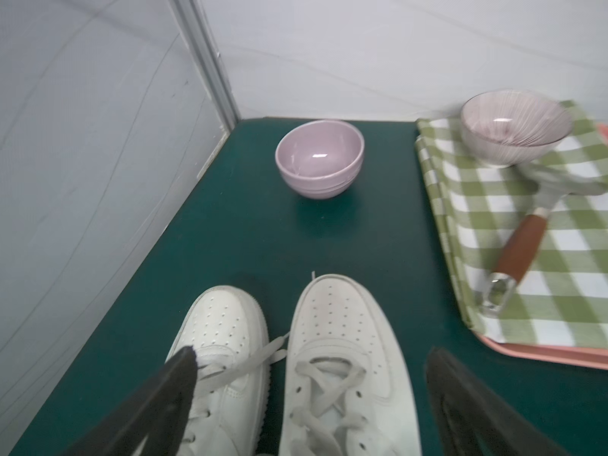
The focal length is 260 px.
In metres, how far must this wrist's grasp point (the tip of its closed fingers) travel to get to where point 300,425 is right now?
0.081

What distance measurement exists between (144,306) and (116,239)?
0.315 ft

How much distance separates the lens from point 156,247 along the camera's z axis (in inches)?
14.57

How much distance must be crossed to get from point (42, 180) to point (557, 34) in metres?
0.590

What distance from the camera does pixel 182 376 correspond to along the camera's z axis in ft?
0.291

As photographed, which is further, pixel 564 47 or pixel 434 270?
pixel 564 47

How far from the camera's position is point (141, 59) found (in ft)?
1.096

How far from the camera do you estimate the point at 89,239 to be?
31.1 centimetres

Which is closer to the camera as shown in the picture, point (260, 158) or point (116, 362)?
point (116, 362)

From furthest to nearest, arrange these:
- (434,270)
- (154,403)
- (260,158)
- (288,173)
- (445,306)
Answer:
(260,158)
(288,173)
(434,270)
(445,306)
(154,403)

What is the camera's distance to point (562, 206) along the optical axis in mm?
265

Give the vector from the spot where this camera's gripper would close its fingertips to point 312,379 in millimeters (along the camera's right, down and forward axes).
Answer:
(2, 45, 75)

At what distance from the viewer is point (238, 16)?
368mm

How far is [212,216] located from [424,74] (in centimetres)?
36.5

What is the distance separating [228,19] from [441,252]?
1.367 feet

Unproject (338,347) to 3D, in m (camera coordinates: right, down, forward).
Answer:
(0.024, 0.079, 0.180)

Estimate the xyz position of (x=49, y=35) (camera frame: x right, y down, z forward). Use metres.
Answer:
(-0.242, -0.172, 0.251)

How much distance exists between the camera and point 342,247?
0.300m

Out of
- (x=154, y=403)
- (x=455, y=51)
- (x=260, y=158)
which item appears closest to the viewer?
(x=154, y=403)

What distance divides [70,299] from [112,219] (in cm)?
9.4

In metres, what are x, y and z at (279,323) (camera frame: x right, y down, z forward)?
(-0.025, 0.091, 0.262)

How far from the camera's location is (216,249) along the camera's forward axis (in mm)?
344

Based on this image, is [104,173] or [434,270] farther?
[104,173]

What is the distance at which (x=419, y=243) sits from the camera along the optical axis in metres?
0.281

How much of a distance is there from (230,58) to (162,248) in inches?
11.97

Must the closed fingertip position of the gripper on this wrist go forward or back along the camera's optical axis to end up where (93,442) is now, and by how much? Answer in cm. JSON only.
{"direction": "back", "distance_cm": 3.5}

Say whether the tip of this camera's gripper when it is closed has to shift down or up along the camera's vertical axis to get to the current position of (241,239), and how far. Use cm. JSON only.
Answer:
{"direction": "up", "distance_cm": 3.5}
